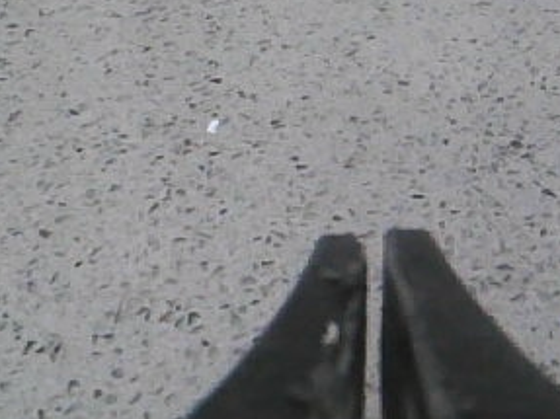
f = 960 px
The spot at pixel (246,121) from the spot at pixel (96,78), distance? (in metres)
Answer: 0.043 m
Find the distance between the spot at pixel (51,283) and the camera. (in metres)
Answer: 0.192 m
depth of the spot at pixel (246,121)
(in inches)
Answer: 8.9 in
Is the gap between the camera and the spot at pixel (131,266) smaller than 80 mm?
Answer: no
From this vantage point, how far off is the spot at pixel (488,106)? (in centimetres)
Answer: 22.4 cm
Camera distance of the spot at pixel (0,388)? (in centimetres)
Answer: 17.5 cm
